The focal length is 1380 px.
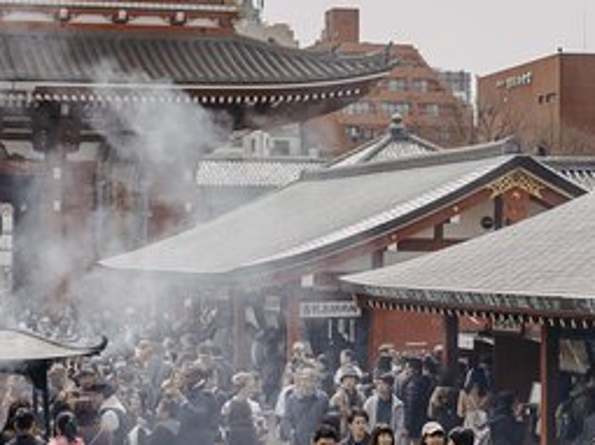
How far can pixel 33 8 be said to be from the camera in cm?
2532

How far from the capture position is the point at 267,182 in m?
55.9

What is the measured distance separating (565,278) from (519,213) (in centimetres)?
765

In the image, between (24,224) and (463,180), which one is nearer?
(463,180)

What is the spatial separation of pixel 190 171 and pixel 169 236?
153cm

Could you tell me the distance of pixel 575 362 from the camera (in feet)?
53.1

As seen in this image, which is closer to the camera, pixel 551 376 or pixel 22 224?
pixel 551 376

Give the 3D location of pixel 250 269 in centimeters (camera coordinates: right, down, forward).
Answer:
(-66, 66, 1966)

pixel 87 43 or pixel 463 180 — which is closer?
pixel 463 180

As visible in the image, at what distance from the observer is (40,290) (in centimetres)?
2553

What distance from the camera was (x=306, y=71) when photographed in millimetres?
26007

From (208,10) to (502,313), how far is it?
13.4 meters

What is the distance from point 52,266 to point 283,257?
7.06m

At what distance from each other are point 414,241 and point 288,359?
2.70 m

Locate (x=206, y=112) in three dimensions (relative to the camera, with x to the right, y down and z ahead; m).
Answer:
(-1.67, -2.02, 25.49)

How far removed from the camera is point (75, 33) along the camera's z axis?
25.7 metres

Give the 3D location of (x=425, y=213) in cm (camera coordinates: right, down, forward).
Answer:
(190, -14, 2043)

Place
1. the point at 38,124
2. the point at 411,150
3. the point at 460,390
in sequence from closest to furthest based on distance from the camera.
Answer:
the point at 460,390 < the point at 38,124 < the point at 411,150

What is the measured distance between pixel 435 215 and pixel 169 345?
4.64m

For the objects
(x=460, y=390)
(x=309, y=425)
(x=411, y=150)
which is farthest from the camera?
(x=411, y=150)

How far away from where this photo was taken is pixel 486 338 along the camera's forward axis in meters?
17.8

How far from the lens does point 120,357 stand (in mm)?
22037

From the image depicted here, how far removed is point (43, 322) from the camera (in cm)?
2421
